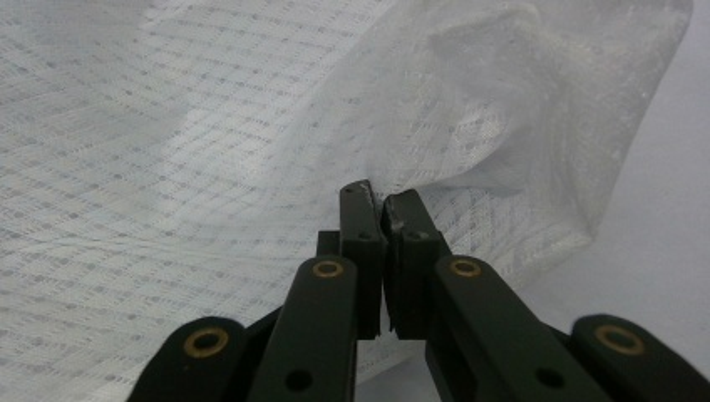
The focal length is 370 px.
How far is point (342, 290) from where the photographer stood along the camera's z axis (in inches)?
2.57

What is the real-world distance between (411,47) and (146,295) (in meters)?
0.13

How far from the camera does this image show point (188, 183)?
0.16 m

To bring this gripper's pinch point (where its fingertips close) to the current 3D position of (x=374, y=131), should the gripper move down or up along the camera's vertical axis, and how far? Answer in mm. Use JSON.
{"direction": "up", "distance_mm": 31}

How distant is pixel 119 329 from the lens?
0.11m

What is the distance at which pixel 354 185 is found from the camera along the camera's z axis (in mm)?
111

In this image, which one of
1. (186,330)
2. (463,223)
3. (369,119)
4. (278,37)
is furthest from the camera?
(278,37)

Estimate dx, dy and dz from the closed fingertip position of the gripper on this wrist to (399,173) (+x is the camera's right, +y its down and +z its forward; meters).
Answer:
(0.005, -0.015, -0.001)

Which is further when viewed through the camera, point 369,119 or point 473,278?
point 369,119

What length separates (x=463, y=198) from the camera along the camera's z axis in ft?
0.35

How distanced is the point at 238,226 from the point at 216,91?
7.0cm

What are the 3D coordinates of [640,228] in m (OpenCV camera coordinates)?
(0.087, 0.009, 0.110)

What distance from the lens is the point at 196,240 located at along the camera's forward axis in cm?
14.3

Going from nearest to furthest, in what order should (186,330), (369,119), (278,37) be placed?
(186,330) < (369,119) < (278,37)

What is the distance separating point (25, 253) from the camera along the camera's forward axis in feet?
0.46

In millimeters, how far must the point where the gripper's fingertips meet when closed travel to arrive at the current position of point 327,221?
25

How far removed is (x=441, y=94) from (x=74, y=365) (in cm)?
14.1

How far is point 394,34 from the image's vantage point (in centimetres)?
14.2

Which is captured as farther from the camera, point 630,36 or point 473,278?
point 630,36

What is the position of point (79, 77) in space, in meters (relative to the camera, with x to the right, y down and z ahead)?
(-0.130, -0.058, 0.170)

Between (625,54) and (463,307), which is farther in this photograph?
(625,54)

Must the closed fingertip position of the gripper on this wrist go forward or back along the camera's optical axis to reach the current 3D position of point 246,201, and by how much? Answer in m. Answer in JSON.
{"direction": "forward", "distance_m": 0.041}

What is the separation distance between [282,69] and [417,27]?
6.5cm

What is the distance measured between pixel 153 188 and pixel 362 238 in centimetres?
12.4

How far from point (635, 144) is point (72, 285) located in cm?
19.7

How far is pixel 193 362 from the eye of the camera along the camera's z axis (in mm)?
53

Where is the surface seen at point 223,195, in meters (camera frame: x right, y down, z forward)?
(-0.057, -0.002, 0.158)
